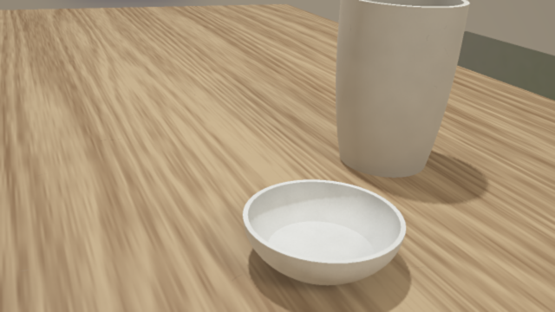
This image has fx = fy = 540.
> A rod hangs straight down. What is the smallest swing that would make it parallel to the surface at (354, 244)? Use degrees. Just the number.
90
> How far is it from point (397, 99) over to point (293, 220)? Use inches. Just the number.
4.7
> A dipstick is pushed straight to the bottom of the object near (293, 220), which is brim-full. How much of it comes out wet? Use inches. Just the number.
0.9
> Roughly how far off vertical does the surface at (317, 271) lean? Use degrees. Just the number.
16
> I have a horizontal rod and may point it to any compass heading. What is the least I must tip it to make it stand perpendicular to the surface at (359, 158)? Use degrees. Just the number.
12
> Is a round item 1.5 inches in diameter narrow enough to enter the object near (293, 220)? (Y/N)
Y.
